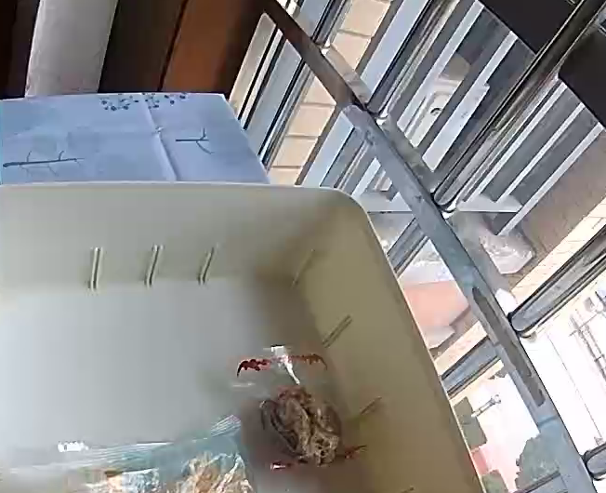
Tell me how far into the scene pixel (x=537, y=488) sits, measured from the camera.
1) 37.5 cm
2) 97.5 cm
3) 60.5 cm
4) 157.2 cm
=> 1)
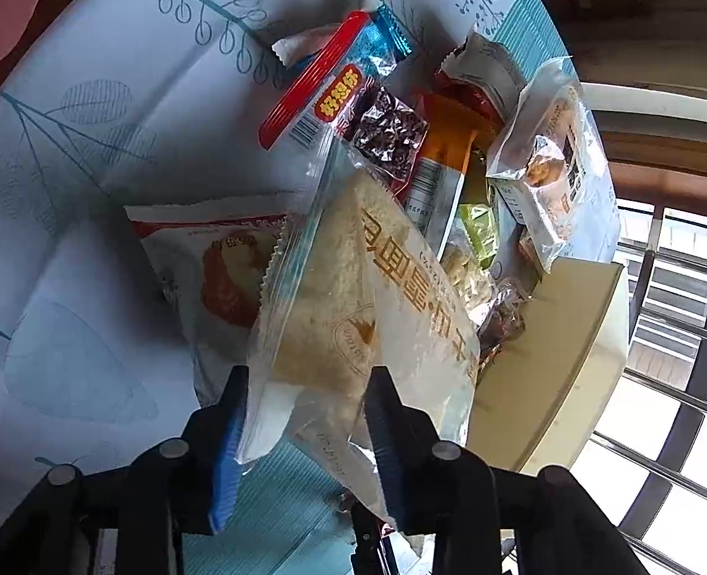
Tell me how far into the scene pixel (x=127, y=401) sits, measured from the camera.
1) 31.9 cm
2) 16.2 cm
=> 2)
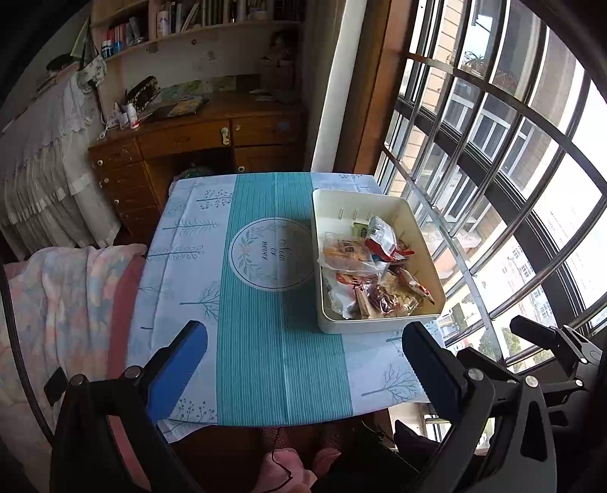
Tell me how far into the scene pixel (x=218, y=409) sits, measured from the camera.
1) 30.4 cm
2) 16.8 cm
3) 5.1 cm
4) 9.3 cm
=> 1)
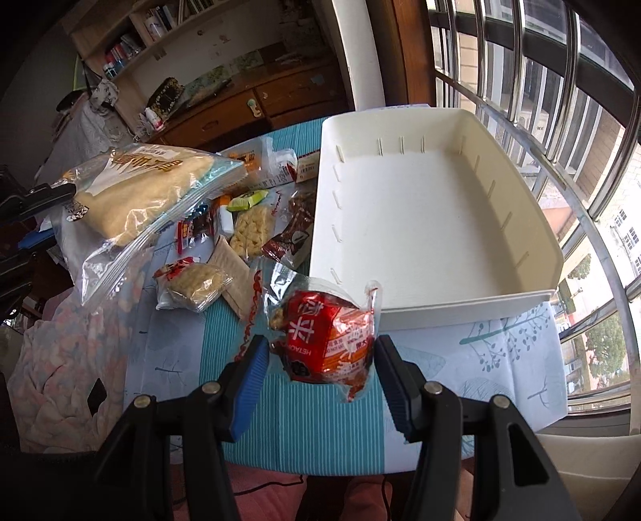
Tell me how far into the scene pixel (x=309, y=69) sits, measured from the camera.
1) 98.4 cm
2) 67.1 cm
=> 2)
